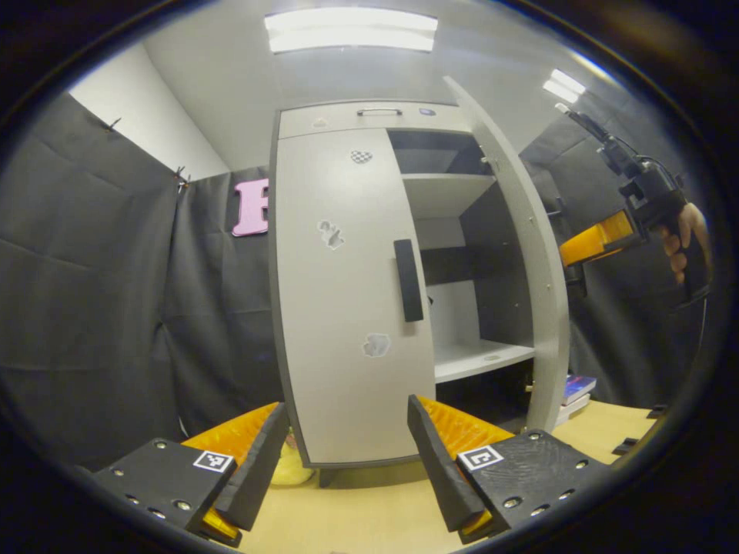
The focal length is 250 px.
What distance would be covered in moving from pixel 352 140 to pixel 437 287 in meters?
0.53

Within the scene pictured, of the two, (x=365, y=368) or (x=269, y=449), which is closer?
(x=269, y=449)

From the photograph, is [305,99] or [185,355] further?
[305,99]

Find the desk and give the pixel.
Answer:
[361,500]

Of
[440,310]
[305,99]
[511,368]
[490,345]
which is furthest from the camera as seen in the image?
[305,99]

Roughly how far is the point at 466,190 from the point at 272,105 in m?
2.35

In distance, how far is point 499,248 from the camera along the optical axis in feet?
1.85

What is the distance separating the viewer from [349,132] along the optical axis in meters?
0.50

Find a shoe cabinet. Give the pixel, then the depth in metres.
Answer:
(391, 285), 0.431 metres

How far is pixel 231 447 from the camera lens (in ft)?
0.24

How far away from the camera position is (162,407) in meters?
0.60

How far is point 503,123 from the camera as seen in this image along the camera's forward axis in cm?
169.8

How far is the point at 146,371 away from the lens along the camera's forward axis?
23.54 inches

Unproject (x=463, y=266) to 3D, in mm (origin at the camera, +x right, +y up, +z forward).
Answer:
(305, 38, 755)

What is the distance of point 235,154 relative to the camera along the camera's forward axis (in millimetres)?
2370

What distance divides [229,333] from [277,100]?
7.844 feet

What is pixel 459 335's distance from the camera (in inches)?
28.61

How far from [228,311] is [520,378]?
1.07 meters

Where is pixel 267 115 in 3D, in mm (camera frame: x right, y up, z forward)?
(-987, 1914, 1868)
